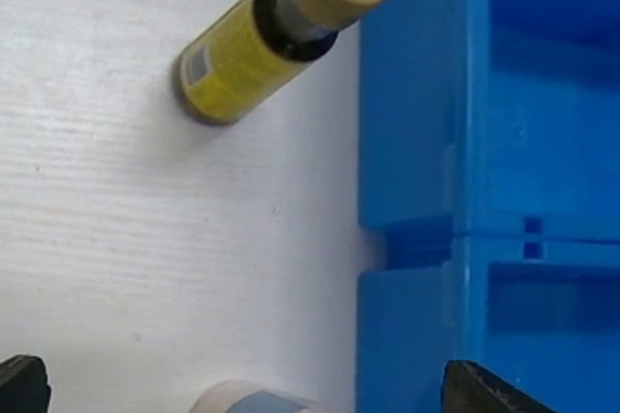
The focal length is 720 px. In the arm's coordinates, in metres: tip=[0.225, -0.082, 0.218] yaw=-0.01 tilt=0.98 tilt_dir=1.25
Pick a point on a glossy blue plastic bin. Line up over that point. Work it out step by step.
Glossy blue plastic bin: pixel (542, 53)
Spot straight below the gripper: (74, 338)
Error right in the image ≈ 0.282 m
Error up in the image ≈ 0.174 m
Image right, in the arm's axes = (cos(yaw), sin(yaw)) = (cos(-0.01), sin(-0.01)) = (1.000, -0.010)
Image up, in the arm's axes = (-sin(yaw), cos(yaw)) = (0.010, 1.000)
Move = error right · image right + error up · image up = 0.282 · (1.000, -0.010) + 0.174 · (0.010, 1.000) = (0.284, 0.171) m
New position = tip + move = (0.225, -0.082) + (0.284, 0.171) = (0.509, 0.089) m
Distance to move = √(0.284² + 0.171²) = 0.332 m
Lined up to begin with (within 0.02 m)? 0.332 ≥ 0.02, so no
